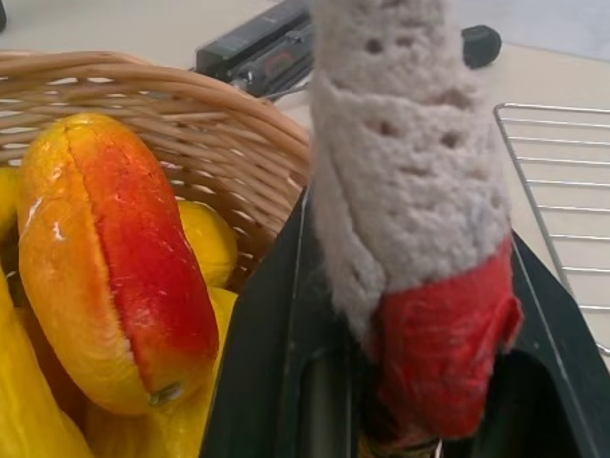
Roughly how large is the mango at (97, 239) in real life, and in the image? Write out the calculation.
True size ≈ 9.0 cm
Opposite edges: (57, 122), (155, 405)
Apparent size = √((155 − 57)² + (405 − 122)²) = 299 px
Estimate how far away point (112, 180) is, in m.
0.157
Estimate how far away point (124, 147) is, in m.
0.168
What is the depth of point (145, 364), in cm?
13.5
